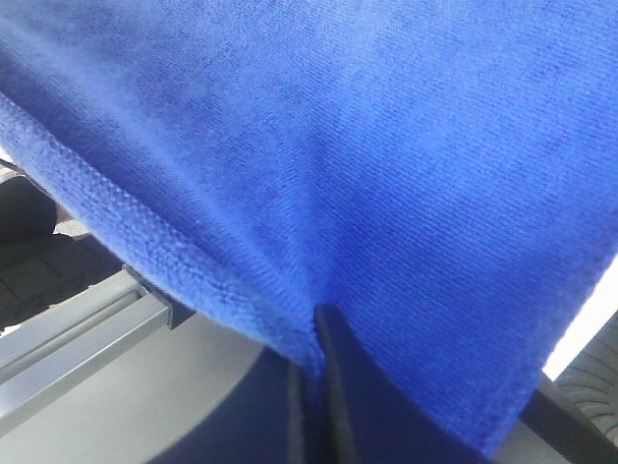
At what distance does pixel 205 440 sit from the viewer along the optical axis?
0.220 ft

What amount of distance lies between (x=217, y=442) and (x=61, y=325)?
0.875 feet

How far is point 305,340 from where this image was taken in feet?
0.326

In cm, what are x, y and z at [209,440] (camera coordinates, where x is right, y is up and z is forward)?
(-1.3, -2.8, 6.7)

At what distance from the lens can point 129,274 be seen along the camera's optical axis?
312 mm

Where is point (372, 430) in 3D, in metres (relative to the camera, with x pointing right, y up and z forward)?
(0.009, -0.028, 0.070)

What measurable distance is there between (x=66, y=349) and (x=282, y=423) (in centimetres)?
26.5

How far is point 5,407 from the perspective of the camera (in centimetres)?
28.1

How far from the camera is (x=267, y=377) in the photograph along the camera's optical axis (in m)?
0.086

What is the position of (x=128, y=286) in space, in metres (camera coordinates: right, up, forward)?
(-0.112, -0.034, 0.307)

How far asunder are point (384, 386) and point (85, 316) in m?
0.262

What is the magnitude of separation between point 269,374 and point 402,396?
2.3 centimetres

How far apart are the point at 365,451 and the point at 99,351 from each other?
10.59 inches

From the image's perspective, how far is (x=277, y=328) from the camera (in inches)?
3.95

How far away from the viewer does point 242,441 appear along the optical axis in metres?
0.067

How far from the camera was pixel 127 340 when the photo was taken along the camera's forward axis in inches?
12.08

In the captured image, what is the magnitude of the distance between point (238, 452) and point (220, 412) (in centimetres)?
1.2

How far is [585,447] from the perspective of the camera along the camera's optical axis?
25.8 centimetres
